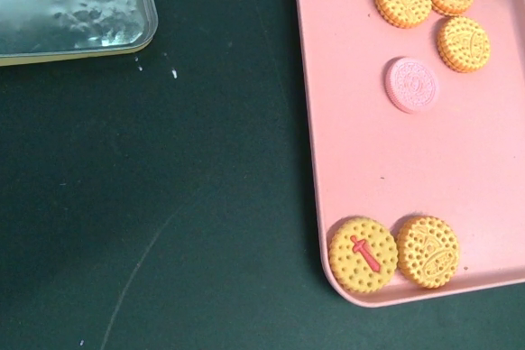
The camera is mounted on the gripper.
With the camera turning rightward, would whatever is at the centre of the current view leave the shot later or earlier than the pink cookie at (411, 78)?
earlier

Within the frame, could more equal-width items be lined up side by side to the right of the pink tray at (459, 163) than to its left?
no

